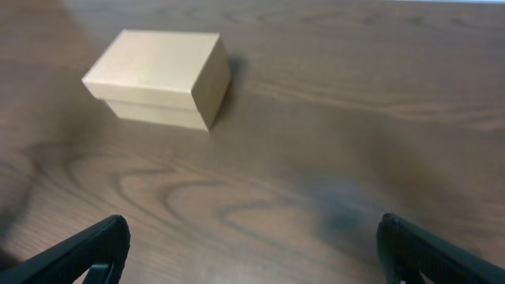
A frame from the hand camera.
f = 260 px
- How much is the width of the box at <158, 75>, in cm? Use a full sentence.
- From the image, the width of the box at <158, 75> is estimated at 15.9 cm.
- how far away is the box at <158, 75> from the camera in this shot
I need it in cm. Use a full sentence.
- The box at <158, 75> lies at roughly 38.3 cm from the camera.
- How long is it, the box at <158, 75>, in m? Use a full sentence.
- The longest measurement of the box at <158, 75> is around 0.225 m.
